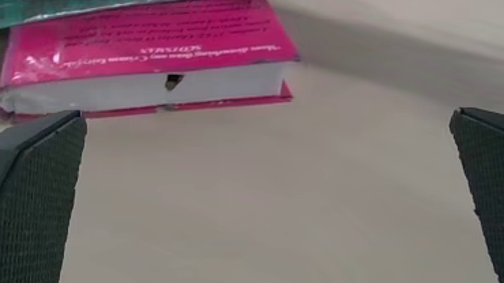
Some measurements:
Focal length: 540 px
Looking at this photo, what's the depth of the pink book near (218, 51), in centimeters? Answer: 29 cm
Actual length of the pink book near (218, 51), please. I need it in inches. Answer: 6 in
